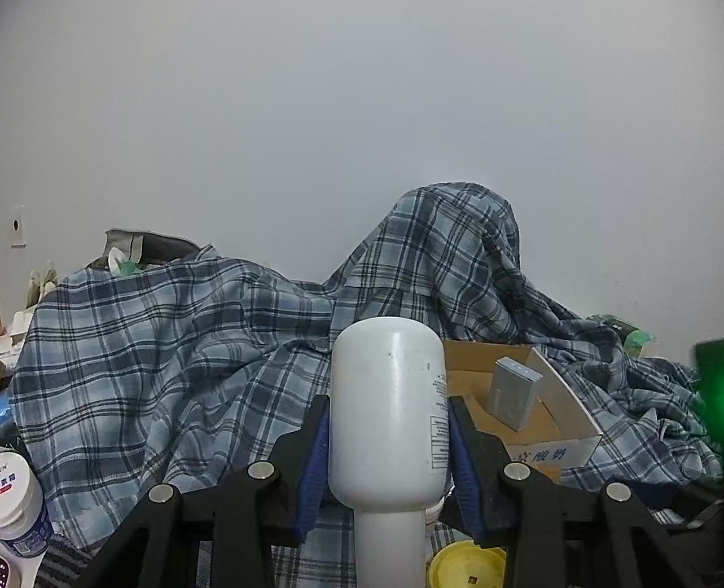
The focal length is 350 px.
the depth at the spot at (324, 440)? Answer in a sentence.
The spot at (324, 440) is at a depth of 10.0 centimetres.
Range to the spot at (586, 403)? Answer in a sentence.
The camera is separated from the spot at (586, 403) by 33.8 centimetres.
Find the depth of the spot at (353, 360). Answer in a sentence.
The estimated depth of the spot at (353, 360) from the camera is 10.9 centimetres.
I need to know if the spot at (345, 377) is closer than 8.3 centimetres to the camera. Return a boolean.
false
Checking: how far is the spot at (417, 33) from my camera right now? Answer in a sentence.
The distance between the lens and the spot at (417, 33) is 45.5 centimetres.
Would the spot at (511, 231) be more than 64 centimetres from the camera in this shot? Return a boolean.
false
